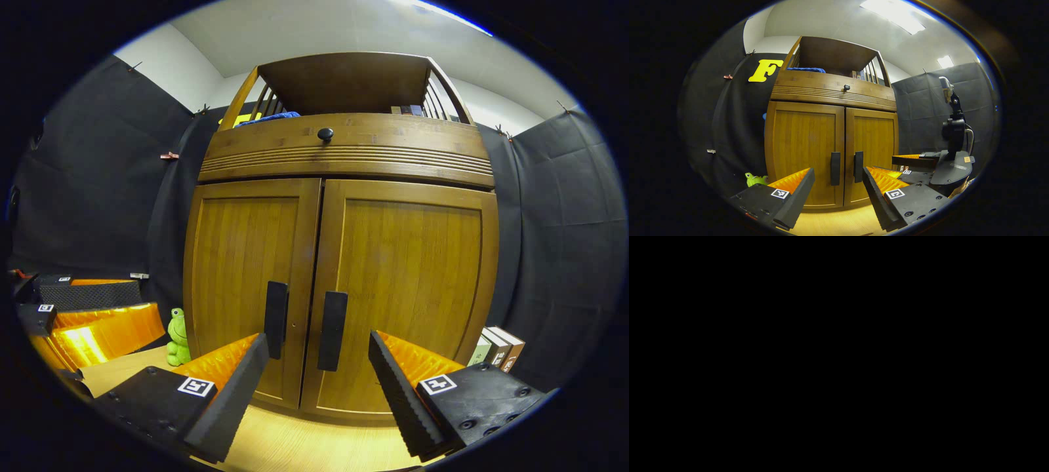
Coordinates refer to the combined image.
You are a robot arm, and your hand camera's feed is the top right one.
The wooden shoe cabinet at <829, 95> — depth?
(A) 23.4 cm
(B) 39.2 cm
B
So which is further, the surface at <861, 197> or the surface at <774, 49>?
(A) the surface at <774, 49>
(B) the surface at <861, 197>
A
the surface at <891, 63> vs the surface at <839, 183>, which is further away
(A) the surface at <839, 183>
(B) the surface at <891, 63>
B
